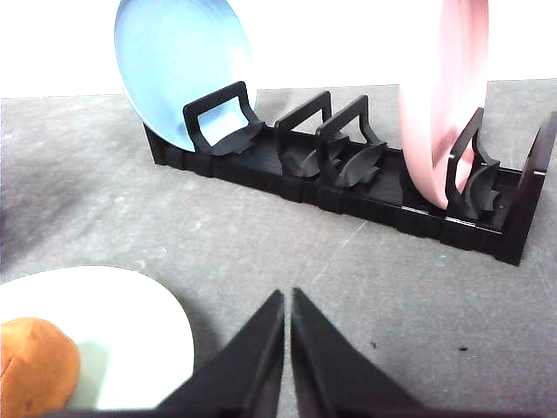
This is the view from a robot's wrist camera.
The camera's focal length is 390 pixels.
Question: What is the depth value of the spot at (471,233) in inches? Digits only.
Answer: 12.0

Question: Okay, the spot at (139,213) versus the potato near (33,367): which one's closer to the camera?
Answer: potato near (33,367)

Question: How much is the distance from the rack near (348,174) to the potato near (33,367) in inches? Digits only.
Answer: 11.2

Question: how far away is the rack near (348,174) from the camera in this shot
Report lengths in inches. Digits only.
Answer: 15.0

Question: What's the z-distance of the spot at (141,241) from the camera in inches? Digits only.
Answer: 14.0

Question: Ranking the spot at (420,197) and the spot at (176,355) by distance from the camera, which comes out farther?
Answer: spot at (420,197)

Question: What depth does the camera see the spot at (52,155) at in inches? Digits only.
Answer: 21.0

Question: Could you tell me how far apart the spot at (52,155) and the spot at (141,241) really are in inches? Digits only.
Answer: 10.9

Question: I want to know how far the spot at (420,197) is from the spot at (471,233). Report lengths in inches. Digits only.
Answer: 1.9

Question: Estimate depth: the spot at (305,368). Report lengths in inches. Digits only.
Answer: 3.5

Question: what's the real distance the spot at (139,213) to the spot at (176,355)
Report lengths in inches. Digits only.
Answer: 7.7

